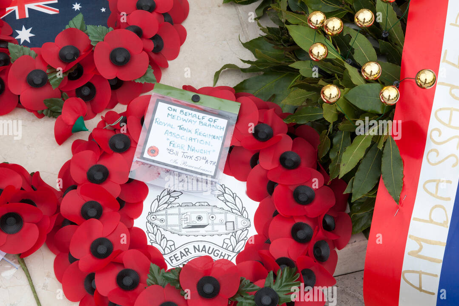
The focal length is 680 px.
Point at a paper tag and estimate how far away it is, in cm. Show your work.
Position in the image: (185, 139)
Edge pixels: (148, 130), (221, 149)
Span in pixels = sqrt((221 - 148)^2 + (149 - 130)^2) = 75 px
Physical span ≈ 11.1 cm
Distance = focal length * physical span / span in pixels = 680 * 11.1 / 75 = 100.6 cm
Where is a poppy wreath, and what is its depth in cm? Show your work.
Position in the image: (204, 281)
Edge pixels: (49, 239), (348, 237)
Span in pixels = sqrt((348 - 49)^2 + (239 - 237)^2) = 299 px
Physical span ≈ 42.1 cm
Distance = focal length * physical span / span in pixels = 680 * 42.1 / 299 = 95.7 cm
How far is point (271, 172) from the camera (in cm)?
98.6
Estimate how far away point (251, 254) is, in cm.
98.1
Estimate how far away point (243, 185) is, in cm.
102.0
